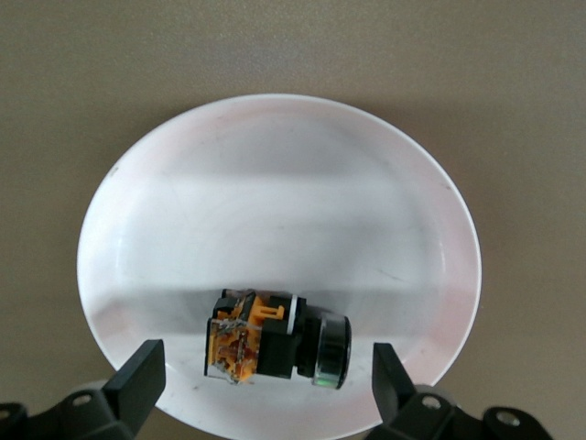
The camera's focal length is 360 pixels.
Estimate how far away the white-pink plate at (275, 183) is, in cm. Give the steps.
Physical size ≈ 18.0 cm
Opposite edges: (77, 267), (481, 267)
Size in the image = 481 − 77 = 404 px
Depth = focal length × physical size / size in the image = 360 × 18.0 / 404 = 16.0 cm
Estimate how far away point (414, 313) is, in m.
0.19
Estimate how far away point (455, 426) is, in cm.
9.9
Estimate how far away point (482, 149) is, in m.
0.16
